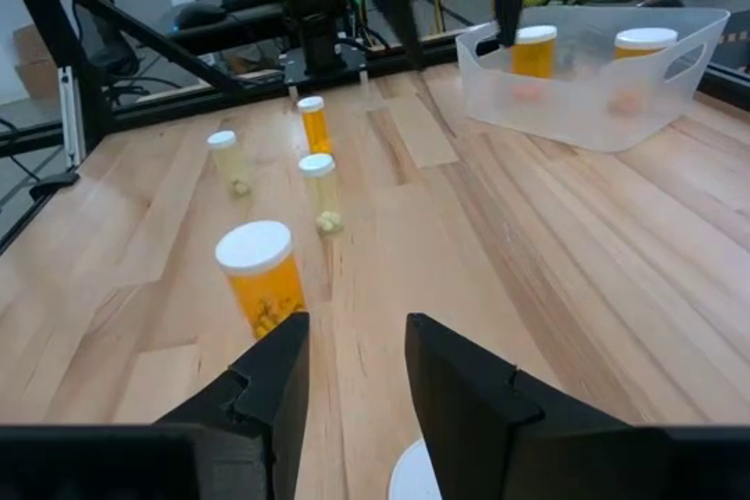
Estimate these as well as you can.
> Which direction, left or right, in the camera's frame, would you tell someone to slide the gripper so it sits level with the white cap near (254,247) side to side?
left
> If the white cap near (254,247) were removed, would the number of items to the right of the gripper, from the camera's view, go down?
no
